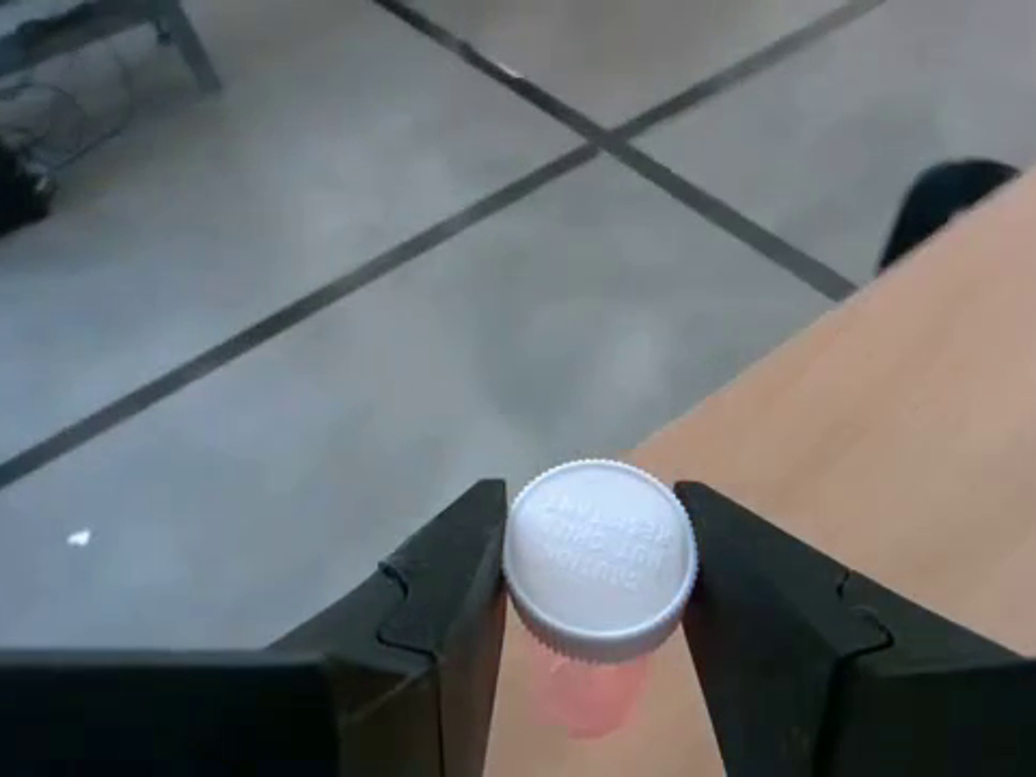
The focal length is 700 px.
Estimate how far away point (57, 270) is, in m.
1.915
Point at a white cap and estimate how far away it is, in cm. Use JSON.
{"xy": [598, 532], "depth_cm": 9.4}
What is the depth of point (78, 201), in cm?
210.5
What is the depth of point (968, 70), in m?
1.912
